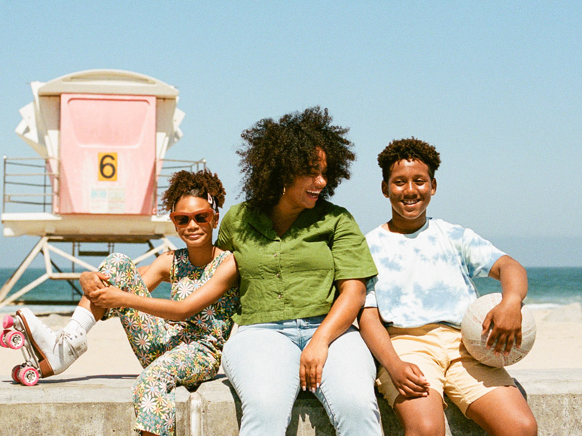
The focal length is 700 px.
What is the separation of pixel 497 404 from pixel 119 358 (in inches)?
288

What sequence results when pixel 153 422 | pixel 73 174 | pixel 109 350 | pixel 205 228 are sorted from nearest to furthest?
pixel 153 422 < pixel 205 228 < pixel 109 350 < pixel 73 174

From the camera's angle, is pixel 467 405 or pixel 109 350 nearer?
pixel 467 405

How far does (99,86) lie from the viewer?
1349 cm

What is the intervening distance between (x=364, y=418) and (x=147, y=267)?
1574 millimetres

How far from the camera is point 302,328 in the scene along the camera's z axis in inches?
134

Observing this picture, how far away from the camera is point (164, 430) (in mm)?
3152

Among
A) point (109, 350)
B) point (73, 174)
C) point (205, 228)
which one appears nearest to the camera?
point (205, 228)

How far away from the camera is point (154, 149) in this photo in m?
13.7

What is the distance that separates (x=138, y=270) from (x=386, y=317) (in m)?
1.41

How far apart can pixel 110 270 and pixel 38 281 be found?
44.8ft

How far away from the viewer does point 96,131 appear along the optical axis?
13513 mm

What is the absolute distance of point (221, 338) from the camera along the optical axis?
3.71 metres

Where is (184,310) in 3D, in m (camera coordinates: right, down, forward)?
(-0.53, 0.45, 3.40)

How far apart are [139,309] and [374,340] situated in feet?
3.77

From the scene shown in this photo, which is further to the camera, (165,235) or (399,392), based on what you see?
(165,235)

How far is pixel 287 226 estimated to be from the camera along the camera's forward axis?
143 inches

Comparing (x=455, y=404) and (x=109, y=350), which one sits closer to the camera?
(x=455, y=404)

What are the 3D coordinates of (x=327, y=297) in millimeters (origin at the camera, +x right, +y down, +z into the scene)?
(180, 390, 3432)

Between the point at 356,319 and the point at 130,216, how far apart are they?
11.0 meters

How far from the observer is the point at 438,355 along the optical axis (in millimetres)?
3366

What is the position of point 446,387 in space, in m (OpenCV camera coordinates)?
(0.74, 0.81, 3.37)

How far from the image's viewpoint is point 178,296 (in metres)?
3.75
